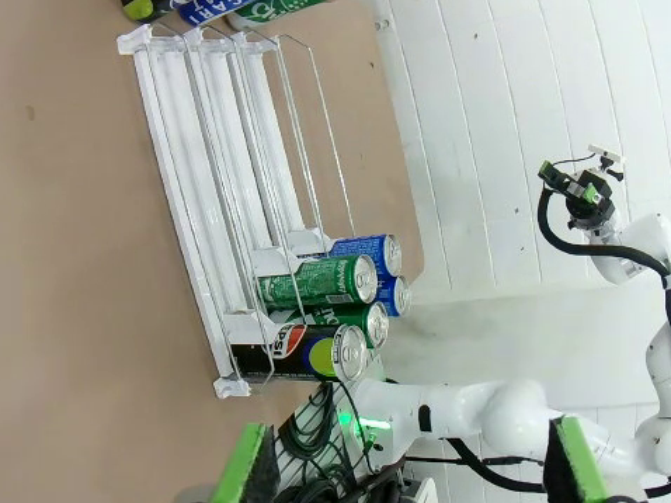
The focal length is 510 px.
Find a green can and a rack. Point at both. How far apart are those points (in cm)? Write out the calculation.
Green can: at (331, 280), depth: about 51.7 cm
Rack: at (207, 80), depth: about 52.4 cm
Offset in the image plane: about 25.9 cm
Depth offset = 52.4 - 51.7 = 0.7 cm
Distance = sqrt(offset in the image plane^2 + depth offset^2) = sqrt(25.9^2 + 0.7^2) = 25.9 cm
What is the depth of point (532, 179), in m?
1.781
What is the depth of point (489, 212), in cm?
190.2
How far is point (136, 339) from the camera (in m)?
0.434
